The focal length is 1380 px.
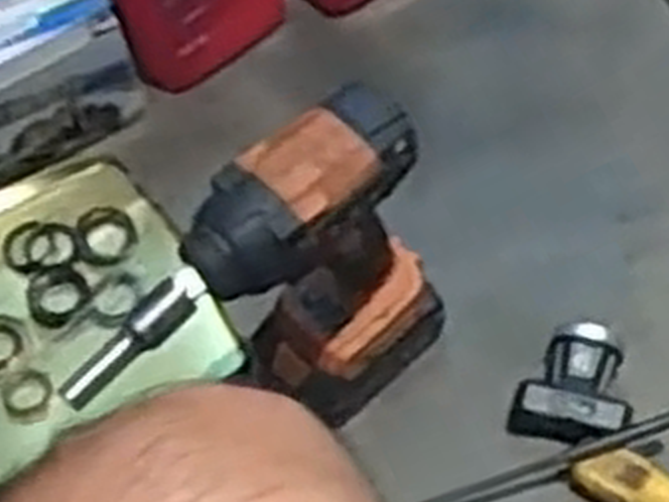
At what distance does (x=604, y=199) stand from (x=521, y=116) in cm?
9.7

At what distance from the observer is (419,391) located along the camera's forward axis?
0.936 meters

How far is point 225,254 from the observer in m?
0.711

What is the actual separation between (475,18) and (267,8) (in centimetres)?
16.3

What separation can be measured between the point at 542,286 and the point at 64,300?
33.0cm

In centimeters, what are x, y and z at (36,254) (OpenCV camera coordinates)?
(-20.7, 0.3, 100.0)

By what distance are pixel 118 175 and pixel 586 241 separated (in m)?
0.340

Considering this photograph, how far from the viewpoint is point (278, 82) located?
1099 mm

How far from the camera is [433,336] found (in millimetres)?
942

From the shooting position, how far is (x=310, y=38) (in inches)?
43.12

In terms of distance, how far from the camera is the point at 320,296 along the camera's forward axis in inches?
34.78

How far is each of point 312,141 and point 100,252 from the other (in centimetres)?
33.1

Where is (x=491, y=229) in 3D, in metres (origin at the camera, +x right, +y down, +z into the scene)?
(0.112, -0.016, 0.982)

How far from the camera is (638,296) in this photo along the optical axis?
0.949 meters

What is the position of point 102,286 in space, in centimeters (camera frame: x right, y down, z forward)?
(-15.8, 2.5, 97.5)

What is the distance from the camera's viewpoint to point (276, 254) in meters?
0.719

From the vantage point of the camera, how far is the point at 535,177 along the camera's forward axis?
39.78 inches
